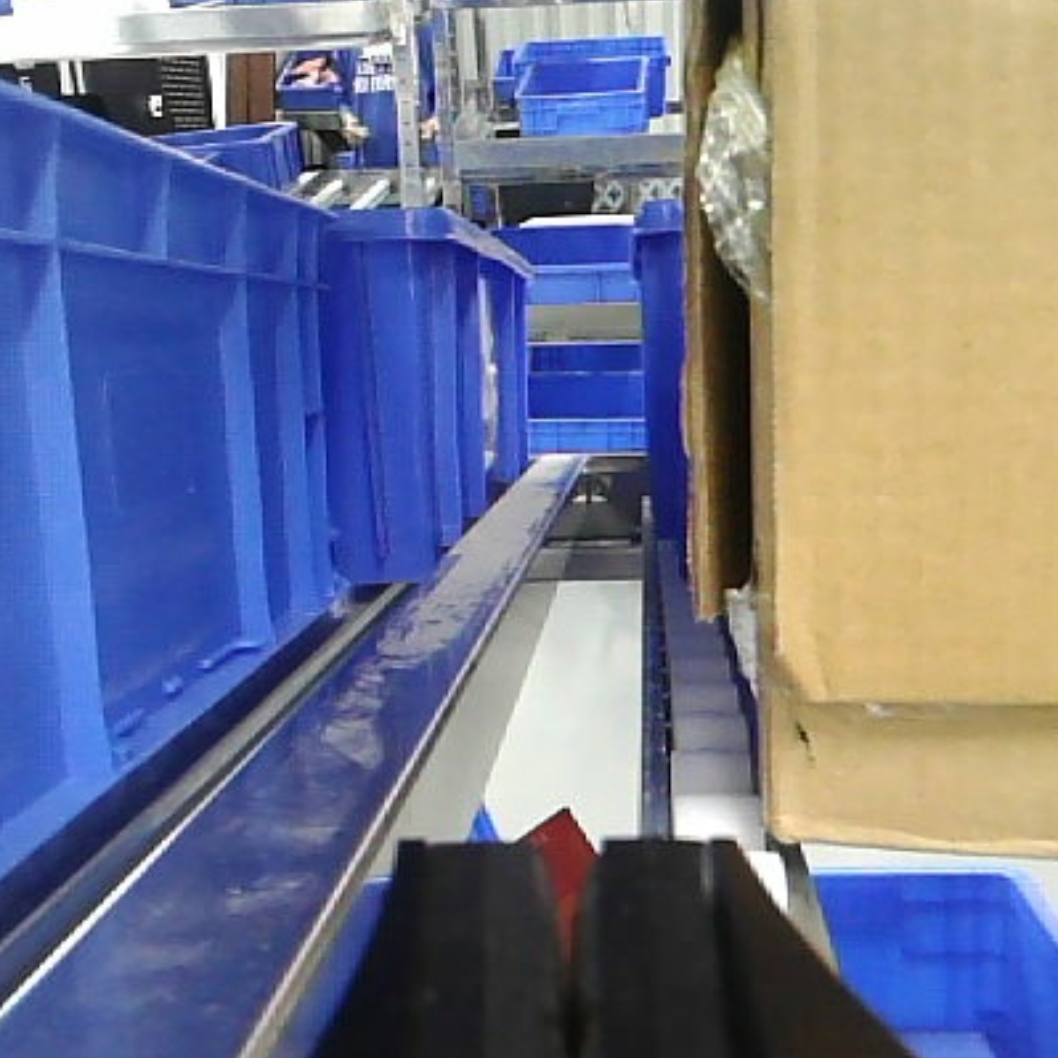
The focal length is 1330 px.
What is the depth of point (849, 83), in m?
0.26
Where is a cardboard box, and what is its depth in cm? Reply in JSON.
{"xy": [1056, 462], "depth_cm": 27.2}
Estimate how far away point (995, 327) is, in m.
0.27
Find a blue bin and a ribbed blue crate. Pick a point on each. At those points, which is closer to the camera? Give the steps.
Blue bin: at (425, 396), depth ≈ 60.7 cm
Ribbed blue crate: at (963, 961), depth ≈ 110.0 cm
Depths: 60.7 < 110.0
Closer: blue bin
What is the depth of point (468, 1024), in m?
0.08
